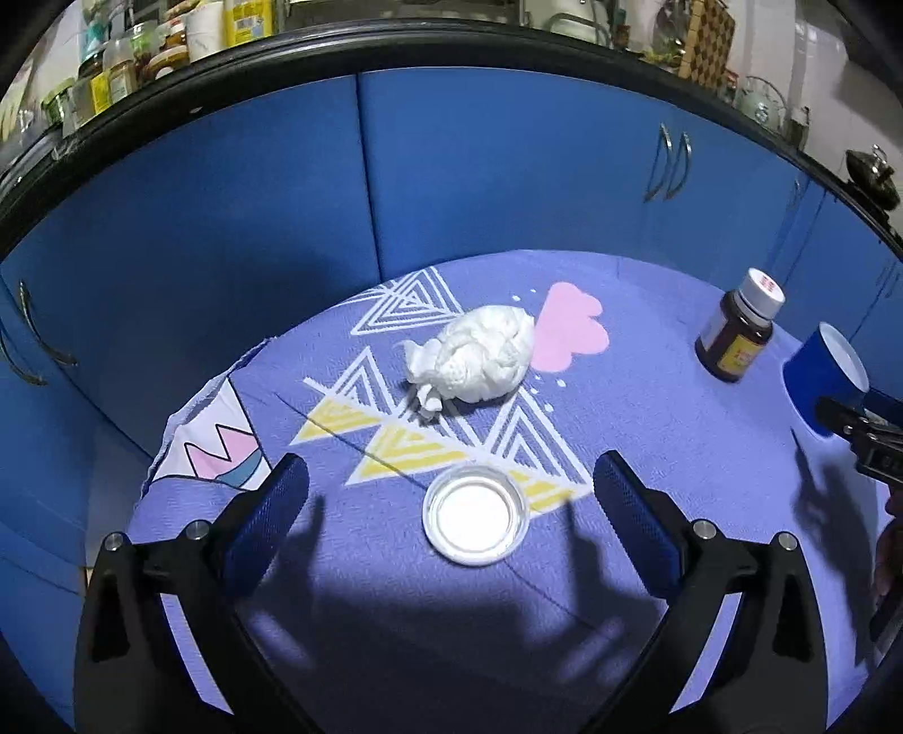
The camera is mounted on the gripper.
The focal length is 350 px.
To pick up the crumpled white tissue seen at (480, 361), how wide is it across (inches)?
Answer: 1.7
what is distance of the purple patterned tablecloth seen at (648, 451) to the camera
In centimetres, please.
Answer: 14.9
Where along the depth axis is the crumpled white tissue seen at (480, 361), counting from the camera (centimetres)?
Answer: 15.0
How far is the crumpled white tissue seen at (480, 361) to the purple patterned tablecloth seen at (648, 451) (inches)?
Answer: 3.8
